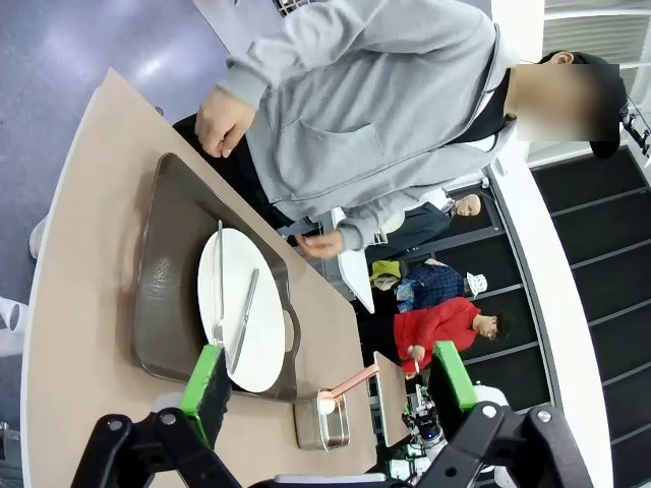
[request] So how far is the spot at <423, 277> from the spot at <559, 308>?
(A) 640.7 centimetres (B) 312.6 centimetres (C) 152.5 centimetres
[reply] (C)
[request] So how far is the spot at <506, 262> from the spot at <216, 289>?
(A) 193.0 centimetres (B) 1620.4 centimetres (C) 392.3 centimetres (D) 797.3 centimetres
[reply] (C)
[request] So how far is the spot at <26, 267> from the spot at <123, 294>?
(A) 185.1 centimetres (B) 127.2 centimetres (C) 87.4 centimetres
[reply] (C)
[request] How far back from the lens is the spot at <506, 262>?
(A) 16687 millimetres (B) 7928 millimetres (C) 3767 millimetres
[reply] (C)
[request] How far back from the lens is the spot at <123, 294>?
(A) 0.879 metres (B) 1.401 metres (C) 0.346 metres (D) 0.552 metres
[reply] (C)
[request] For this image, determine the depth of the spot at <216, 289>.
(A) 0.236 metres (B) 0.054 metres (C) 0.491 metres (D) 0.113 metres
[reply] (C)
